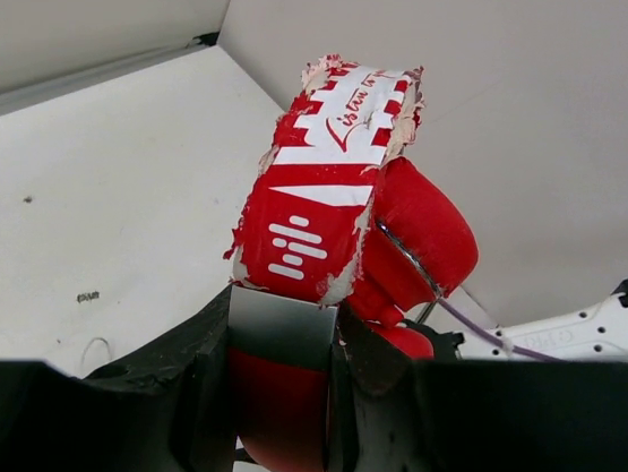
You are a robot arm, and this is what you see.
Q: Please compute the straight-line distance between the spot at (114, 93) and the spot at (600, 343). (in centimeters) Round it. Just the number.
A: 80
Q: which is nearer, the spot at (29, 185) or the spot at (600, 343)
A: spot at (600, 343)
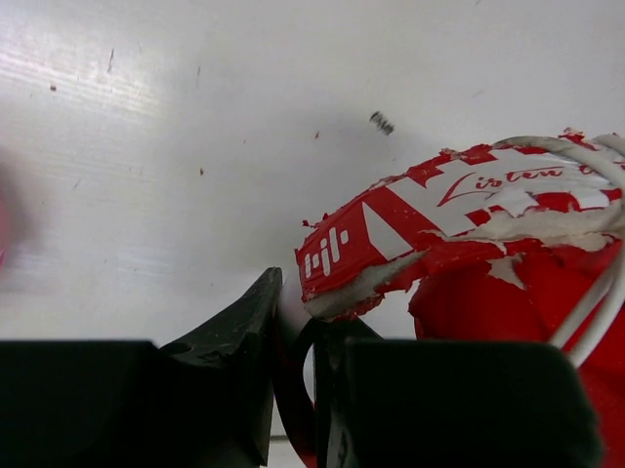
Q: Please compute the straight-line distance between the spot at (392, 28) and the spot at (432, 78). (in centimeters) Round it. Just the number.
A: 6
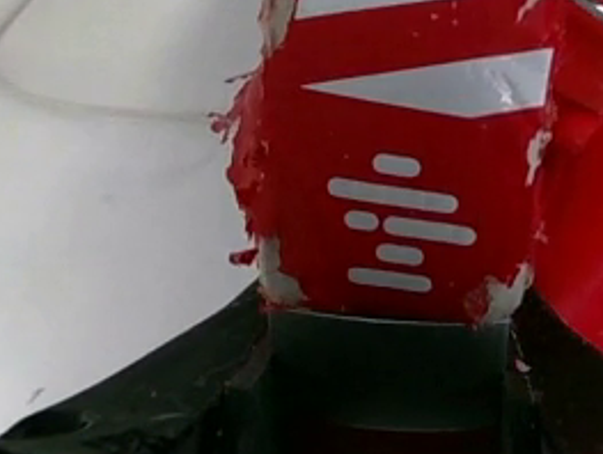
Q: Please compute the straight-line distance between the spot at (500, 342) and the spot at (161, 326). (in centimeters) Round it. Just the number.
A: 30
